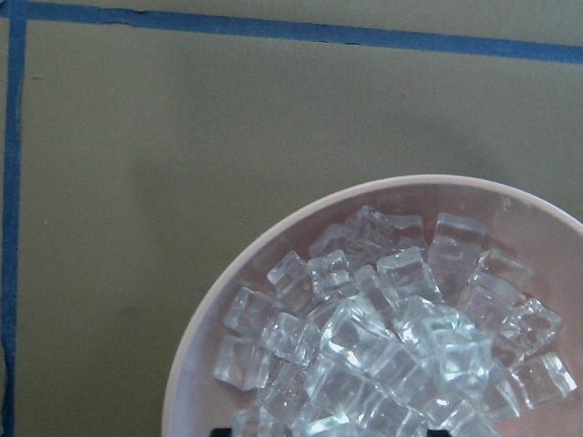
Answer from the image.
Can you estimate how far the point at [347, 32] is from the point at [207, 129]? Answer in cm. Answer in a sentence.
Measured point to point, the point at [207, 129] and the point at [347, 32] are 10.0cm apart.
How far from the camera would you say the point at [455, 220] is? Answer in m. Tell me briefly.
The point at [455, 220] sits 0.205m from the camera.
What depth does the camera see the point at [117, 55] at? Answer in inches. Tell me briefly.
The point at [117, 55] is at a depth of 9.6in.
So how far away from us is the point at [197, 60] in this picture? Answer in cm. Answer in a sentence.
The range from the camera to the point at [197, 60] is 24.5cm.
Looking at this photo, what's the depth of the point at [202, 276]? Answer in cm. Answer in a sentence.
Seen from the camera, the point at [202, 276] lies at a depth of 25.5cm.
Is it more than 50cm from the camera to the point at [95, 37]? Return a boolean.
False
